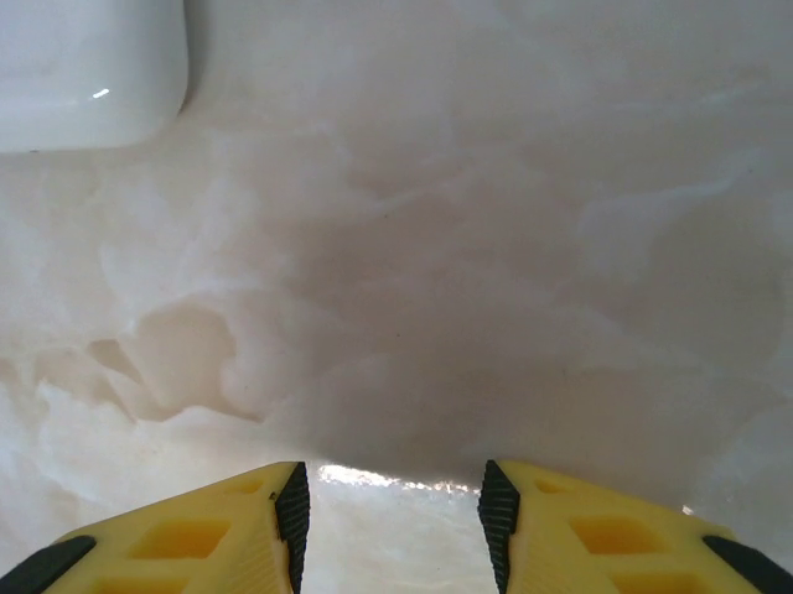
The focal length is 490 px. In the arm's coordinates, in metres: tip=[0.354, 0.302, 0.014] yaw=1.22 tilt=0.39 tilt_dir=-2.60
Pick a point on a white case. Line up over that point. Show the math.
White case: at (87, 74)
Spot straight below the gripper: (405, 475)
Offset right in the image ≈ -0.046 m
Offset up in the image ≈ 0.074 m
Image right, in the arm's axes = (cos(yaw), sin(yaw)) = (cos(1.22), sin(1.22)) = (0.344, 0.939)
Image up, in the arm's axes = (-sin(yaw), cos(yaw)) = (-0.939, 0.344)
Move = offset right × image right + offset up × image up = -0.046 × (0.344, 0.939) + 0.074 × (-0.939, 0.344) = (-0.085, -0.018) m
Target = tip + move = (0.354, 0.302) + (-0.085, -0.018) = (0.269, 0.284) m
Distance to move = √((-0.085)² + (-0.018)²) = 0.087 m
Lined up before moving (within 0.02 m)? 0.087 ≥ 0.02, so no
